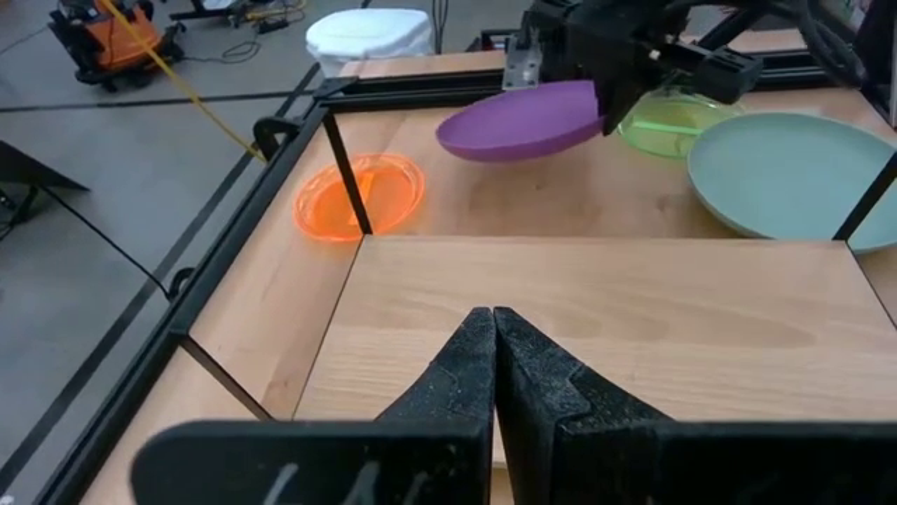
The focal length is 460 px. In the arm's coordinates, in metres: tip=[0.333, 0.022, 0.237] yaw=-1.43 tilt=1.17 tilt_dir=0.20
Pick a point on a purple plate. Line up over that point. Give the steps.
Purple plate: at (527, 124)
Where the gripper would land: below the picture
Gap right in the picture ≈ 0.048 m
Gap up in the picture ≈ 0.376 m
Picture right, in the arm's axes = (cos(yaw), sin(yaw)) = (cos(-1.43), sin(-1.43)) = (0.140, -0.990)
Picture up, in the arm's axes = (-sin(yaw), cos(yaw)) = (0.990, 0.140)
Move = gap right × picture right + gap up × picture up = 0.048 × (0.140, -0.990) + 0.376 × (0.990, 0.140) = (0.379, 0.005) m
Target = tip + move = (0.333, 0.022) + (0.379, 0.005) = (0.712, 0.027) m
Distance to move = √(0.379² + 0.005²) = 0.379 m
Lined up before the move (within 0.02 m)? 0.379 ≥ 0.02, so no
